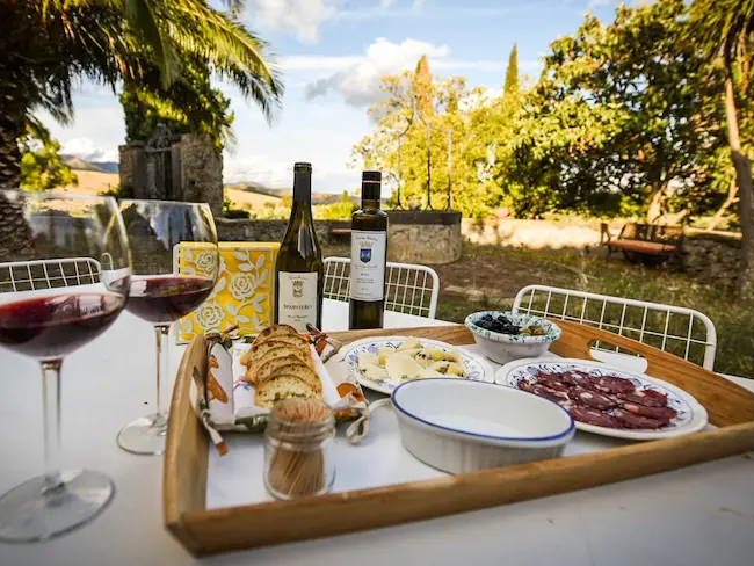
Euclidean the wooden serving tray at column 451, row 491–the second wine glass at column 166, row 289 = 12.7 inches
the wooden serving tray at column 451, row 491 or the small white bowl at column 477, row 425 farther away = the small white bowl
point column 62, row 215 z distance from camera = 18.4 inches
